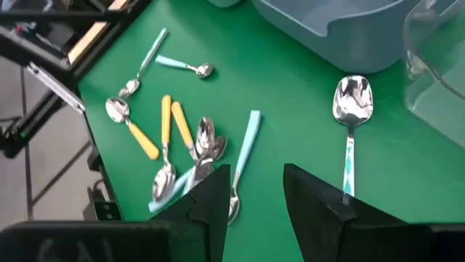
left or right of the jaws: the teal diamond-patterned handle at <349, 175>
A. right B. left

A.

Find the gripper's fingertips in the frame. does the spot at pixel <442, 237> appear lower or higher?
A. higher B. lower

B.

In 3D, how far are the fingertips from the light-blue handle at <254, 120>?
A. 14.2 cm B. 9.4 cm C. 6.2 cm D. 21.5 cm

D.

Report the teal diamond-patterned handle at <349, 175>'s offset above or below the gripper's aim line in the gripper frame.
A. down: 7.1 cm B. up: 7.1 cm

A.

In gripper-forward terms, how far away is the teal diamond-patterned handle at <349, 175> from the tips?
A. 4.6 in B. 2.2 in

A.

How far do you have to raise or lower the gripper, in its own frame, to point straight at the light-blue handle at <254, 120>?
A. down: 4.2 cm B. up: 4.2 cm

A.

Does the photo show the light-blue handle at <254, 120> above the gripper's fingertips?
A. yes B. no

A.

